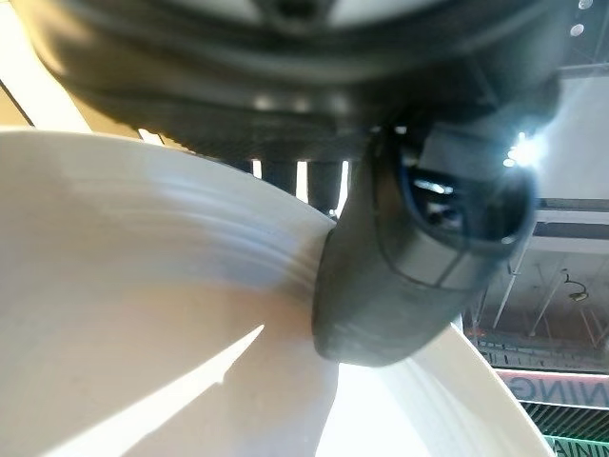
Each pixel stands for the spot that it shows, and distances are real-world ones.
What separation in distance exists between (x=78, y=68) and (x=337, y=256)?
6.7cm

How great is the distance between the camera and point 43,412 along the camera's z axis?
77mm

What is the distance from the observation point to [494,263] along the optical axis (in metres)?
0.047

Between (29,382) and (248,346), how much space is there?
5.9 centimetres

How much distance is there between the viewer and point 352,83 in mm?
52

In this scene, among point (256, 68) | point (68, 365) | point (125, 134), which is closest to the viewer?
point (256, 68)

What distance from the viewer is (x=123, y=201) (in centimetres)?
8.9

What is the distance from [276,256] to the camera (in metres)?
0.094

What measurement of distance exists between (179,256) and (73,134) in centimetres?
4.4

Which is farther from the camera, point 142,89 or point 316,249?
point 316,249

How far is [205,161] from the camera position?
8.4 centimetres

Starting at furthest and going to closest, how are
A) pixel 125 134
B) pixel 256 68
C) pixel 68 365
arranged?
pixel 125 134, pixel 68 365, pixel 256 68

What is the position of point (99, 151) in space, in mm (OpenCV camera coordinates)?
(-62, -25, 83)

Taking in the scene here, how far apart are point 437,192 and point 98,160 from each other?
91 millimetres

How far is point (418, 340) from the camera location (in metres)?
0.067

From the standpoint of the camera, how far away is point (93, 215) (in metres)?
0.089

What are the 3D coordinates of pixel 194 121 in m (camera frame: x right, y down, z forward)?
(-0.029, -0.028, 0.069)

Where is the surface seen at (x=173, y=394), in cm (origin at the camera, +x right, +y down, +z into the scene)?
(-4.5, 4.9, 9.2)

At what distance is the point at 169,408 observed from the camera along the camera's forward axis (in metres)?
0.090

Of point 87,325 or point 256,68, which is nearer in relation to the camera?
point 256,68

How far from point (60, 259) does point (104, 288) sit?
15mm
